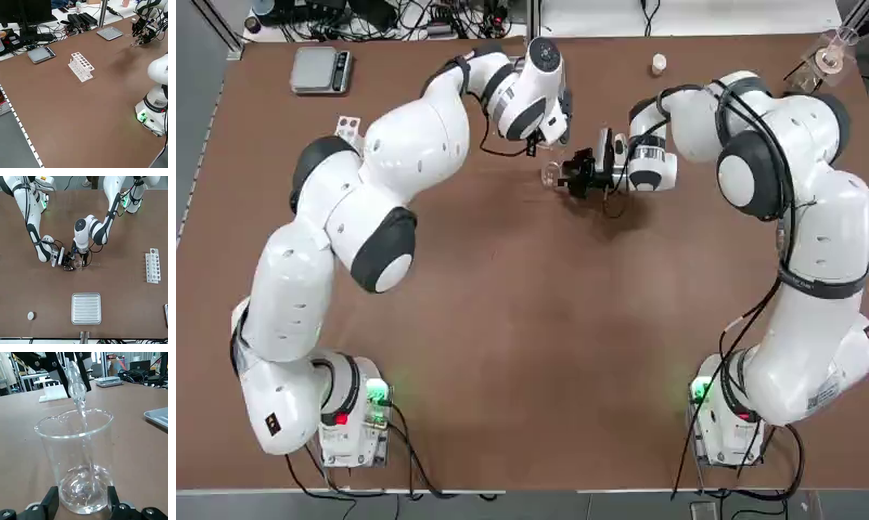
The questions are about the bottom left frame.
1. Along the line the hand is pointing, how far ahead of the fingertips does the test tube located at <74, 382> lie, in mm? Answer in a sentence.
The approach-axis offset between the TCP and the test tube located at <74, 382> is 56 millimetres.
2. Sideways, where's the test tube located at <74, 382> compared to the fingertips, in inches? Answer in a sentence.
With respect to the gripper tips, the lateral displacement of the test tube located at <74, 382> is 0.6 inches to the left.
